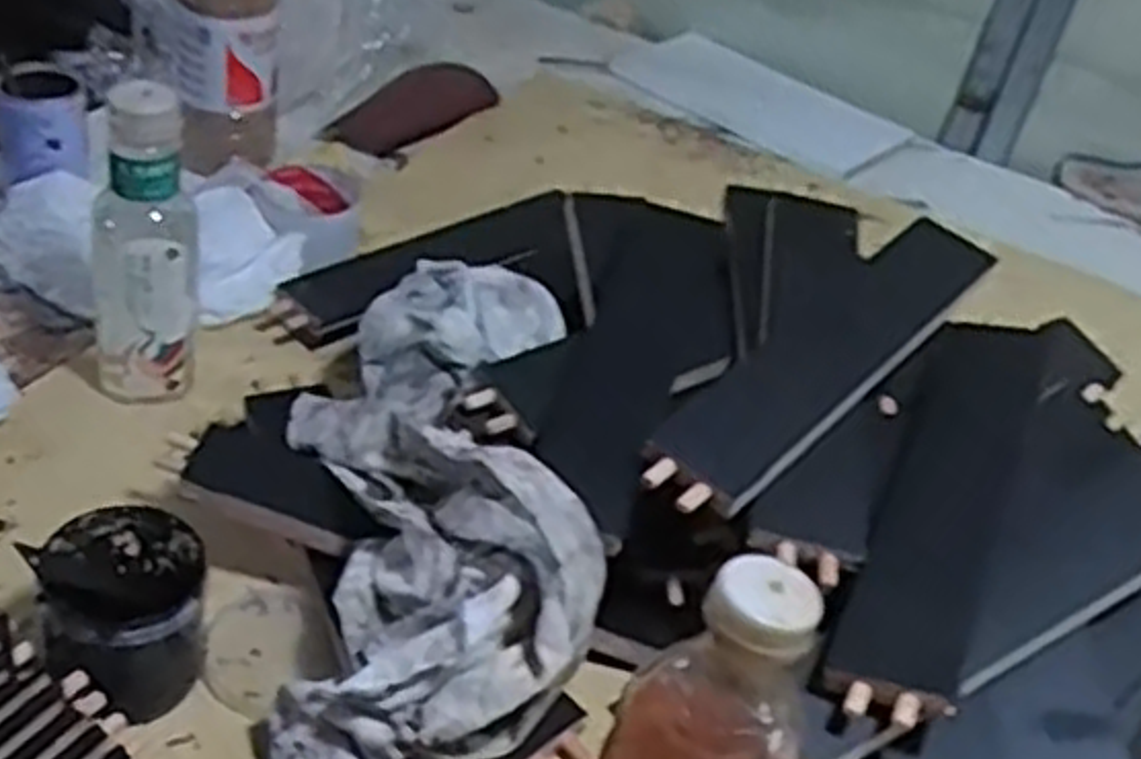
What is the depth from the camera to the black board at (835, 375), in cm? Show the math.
Opposite edges: (690, 478), (957, 234)
True size across the line of sight: about 20.2 cm
Size in the image = sqrt((957 - 690)^2 + (478 - 234)^2) = 362 px
Focal length: about 1270 px
Distance from the camera = focal length * true size / size in the image = 1270 * 20.2 / 362 = 70.9 cm
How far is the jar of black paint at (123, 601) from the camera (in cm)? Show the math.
Opposite edges: (129, 505), (131, 724)
True size across the line of sight: about 10.8 cm
Size in the image = sqrt((131 - 129)^2 + (724 - 505)^2) = 219 px
Distance from the camera = focal length * true size / size in the image = 1270 * 10.8 / 219 = 62.6 cm
